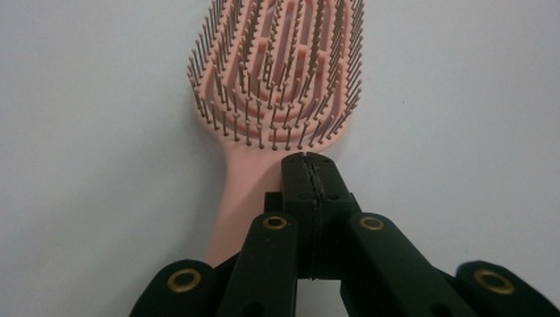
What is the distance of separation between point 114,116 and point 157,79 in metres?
0.027

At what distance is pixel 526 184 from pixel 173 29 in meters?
0.192

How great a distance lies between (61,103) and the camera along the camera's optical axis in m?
0.130

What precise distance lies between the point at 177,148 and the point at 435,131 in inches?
4.89

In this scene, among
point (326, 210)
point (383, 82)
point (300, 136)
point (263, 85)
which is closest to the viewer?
point (326, 210)

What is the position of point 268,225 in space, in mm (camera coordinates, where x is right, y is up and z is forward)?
(-3, -16, 71)

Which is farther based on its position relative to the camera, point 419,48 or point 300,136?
point 419,48

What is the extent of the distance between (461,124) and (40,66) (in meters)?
0.209

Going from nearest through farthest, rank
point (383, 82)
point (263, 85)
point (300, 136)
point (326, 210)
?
point (326, 210) < point (300, 136) < point (263, 85) < point (383, 82)

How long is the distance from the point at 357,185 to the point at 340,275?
2.21 inches

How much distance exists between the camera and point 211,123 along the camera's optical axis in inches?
3.88

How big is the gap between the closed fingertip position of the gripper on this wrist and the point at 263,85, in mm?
44

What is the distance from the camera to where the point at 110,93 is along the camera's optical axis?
0.440ft

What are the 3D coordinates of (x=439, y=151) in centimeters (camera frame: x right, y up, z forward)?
(7.7, 0.4, 13.9)

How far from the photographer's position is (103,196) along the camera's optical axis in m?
0.118

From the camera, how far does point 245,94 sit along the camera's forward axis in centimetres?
12.2

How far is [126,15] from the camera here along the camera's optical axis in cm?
15.1

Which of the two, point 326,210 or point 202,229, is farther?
point 202,229

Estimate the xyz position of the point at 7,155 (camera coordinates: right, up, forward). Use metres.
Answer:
(-0.115, 0.002, 0.120)

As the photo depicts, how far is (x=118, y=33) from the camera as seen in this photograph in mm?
146

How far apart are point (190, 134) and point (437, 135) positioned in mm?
119

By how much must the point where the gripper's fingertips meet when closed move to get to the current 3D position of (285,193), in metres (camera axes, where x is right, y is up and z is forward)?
(-0.008, -0.002, -0.034)

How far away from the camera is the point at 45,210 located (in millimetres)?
114

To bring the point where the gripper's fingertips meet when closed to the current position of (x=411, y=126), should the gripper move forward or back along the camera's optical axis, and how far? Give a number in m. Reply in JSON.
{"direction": "forward", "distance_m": 0.029}

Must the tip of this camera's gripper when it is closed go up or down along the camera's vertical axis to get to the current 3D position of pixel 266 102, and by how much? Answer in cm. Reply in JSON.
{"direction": "up", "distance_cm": 3.0}

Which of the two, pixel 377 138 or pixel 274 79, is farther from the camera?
pixel 377 138

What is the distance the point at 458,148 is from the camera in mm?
140
